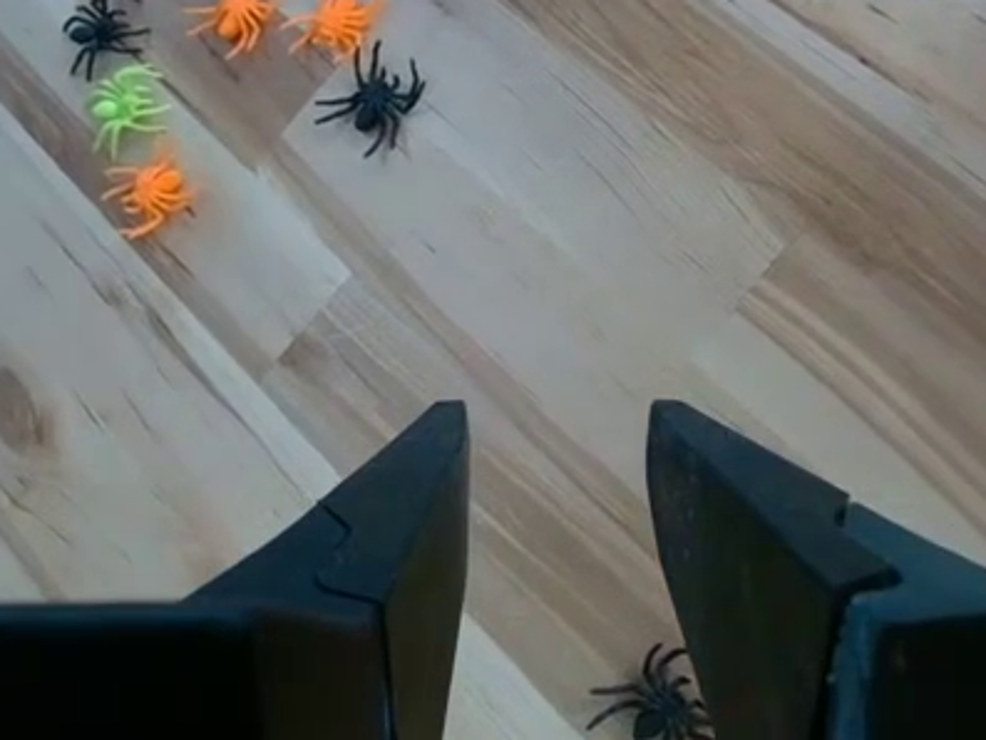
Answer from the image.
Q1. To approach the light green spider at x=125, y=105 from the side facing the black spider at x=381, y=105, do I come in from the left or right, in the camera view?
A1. Right.

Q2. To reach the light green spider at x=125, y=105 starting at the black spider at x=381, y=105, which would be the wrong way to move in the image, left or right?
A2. Right.

